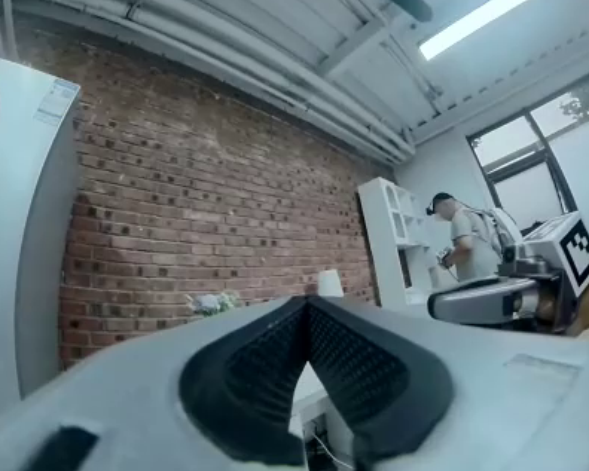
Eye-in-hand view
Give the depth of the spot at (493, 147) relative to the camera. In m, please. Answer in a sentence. The distance between the lens and the spot at (493, 147) is 2.24 meters.
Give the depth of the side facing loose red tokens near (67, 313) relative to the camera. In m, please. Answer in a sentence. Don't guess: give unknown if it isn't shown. unknown
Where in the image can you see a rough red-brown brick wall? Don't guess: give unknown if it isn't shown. (204, 213)
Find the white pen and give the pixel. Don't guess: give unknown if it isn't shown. unknown
